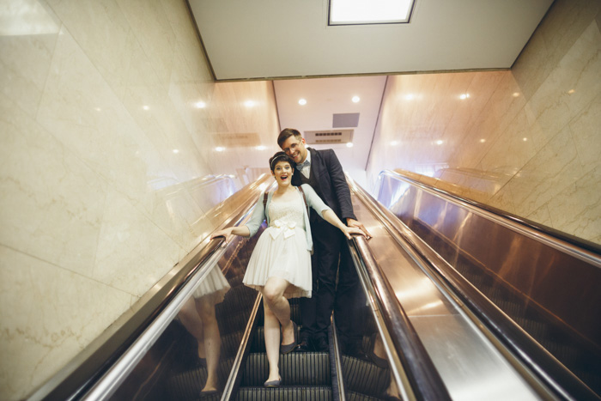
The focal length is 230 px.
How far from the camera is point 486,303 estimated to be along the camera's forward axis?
1267 millimetres

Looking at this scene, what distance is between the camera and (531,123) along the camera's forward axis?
265 centimetres

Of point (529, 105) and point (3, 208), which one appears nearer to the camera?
point (3, 208)

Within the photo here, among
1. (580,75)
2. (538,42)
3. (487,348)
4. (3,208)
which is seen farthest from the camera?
(538,42)

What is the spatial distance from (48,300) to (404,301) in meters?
1.79

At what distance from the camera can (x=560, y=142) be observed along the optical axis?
2.31m

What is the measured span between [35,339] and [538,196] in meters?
4.00

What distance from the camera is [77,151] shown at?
121 centimetres

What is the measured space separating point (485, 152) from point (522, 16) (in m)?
1.57

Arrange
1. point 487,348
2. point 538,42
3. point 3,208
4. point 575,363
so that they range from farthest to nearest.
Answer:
point 538,42 > point 575,363 > point 487,348 > point 3,208

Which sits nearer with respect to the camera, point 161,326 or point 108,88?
point 161,326

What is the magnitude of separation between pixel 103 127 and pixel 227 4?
2.14 m

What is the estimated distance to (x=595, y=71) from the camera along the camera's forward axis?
2023 mm

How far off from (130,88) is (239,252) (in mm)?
1810

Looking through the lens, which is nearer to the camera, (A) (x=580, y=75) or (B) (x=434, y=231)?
(A) (x=580, y=75)

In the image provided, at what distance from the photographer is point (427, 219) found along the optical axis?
3.71m

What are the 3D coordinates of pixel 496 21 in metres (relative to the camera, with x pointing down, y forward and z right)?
(-2.03, 2.61, 2.22)

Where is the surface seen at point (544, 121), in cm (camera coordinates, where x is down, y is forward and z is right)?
(-85, 249, 263)

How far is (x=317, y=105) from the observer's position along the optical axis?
913 cm

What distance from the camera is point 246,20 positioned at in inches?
106

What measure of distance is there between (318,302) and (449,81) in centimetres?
482

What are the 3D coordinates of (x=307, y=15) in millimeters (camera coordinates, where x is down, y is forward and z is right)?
(-2131, 2654, 84)

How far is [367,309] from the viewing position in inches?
54.1
